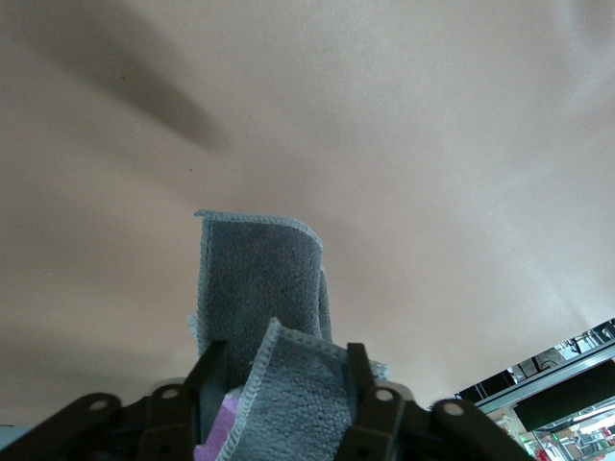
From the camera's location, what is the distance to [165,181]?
402mm

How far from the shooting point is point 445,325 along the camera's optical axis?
33.93 inches

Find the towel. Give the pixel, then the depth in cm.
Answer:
[260, 287], 19.5 cm

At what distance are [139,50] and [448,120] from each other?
33.3 cm

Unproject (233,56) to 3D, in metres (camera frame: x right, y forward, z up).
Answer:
(-0.069, 0.329, 0.159)

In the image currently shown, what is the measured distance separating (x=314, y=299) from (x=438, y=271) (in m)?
0.53

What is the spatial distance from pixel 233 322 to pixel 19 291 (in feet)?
1.40

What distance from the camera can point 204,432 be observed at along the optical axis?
4.99 inches

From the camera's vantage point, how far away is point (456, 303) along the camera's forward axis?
2.618ft

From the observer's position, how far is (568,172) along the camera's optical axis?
1.871 feet

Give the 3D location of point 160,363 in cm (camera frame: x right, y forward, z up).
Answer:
(-26.8, 66.5, -23.2)

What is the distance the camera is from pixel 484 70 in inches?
15.85

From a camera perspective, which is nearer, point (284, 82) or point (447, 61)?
point (284, 82)

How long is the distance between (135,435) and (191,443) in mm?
27

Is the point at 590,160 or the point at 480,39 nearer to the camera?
the point at 480,39

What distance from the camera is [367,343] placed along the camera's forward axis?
82.4 cm

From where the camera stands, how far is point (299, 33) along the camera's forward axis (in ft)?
1.08

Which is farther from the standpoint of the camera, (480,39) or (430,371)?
(430,371)
